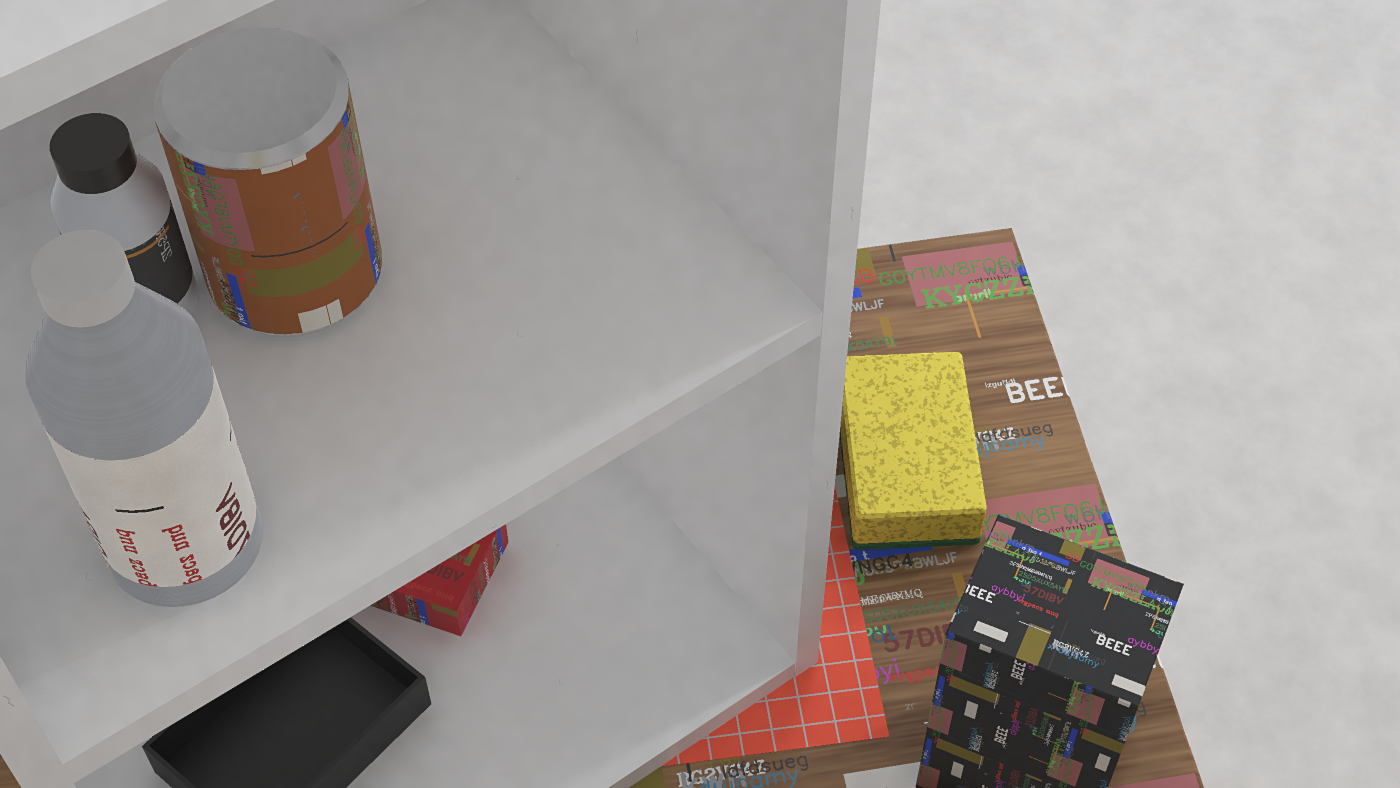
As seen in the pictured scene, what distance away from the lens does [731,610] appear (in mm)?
1122

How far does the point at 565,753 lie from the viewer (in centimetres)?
107.2

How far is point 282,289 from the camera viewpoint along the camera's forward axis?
819 mm

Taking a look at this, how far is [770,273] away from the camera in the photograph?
2.846ft

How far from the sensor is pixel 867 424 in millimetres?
1170

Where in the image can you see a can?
(271, 178)

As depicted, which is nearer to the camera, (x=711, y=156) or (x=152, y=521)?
(x=152, y=521)

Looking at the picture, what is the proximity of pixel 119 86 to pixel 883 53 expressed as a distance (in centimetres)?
185.3

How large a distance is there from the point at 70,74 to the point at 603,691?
0.63 metres

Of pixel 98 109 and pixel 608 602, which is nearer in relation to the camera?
pixel 98 109

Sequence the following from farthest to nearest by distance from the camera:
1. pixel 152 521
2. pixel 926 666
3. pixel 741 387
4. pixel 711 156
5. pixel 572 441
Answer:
1. pixel 926 666
2. pixel 741 387
3. pixel 711 156
4. pixel 572 441
5. pixel 152 521

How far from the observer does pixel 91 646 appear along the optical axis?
76.3 cm

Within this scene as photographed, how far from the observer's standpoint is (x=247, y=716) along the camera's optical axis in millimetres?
1082

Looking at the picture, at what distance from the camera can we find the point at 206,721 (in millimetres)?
1075

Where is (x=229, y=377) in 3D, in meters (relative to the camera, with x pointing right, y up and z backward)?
(-0.192, 0.007, -0.836)

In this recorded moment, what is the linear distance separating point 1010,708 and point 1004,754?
0.05 meters

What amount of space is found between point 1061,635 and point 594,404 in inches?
10.24

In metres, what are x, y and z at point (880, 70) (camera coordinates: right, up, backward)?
(0.231, 0.415, -2.628)
